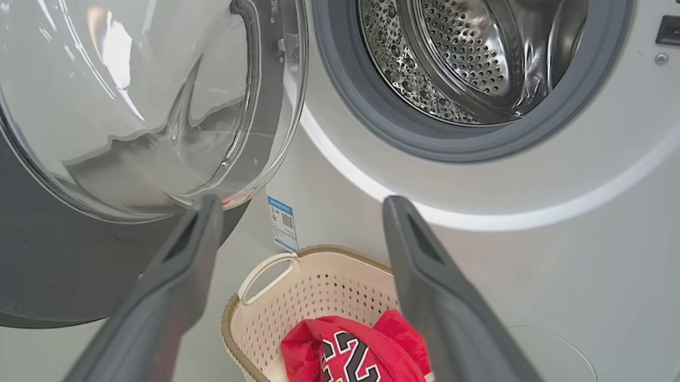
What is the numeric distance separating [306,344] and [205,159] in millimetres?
354

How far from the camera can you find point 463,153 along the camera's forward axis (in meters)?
0.458

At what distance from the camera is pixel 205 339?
63.2cm

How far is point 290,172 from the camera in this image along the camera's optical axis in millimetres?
643

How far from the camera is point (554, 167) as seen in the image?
40.6 cm

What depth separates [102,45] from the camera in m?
0.221

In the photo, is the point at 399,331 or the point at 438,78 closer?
the point at 399,331

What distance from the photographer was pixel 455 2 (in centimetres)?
72.2

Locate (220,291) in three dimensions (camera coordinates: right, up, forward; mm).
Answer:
(-212, -176, 717)

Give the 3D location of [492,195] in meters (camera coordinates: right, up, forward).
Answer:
(0.158, -0.004, 0.460)

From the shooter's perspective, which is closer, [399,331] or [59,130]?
[59,130]

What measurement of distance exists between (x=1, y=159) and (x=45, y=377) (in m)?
0.528

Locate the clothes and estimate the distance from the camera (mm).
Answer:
(361, 380), 468 mm

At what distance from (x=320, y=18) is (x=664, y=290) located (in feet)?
1.392

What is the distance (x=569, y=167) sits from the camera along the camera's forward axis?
397 millimetres

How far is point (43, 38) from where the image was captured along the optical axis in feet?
0.663

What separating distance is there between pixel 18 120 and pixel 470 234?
42.9 centimetres

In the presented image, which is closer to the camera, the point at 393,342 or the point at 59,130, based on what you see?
the point at 59,130
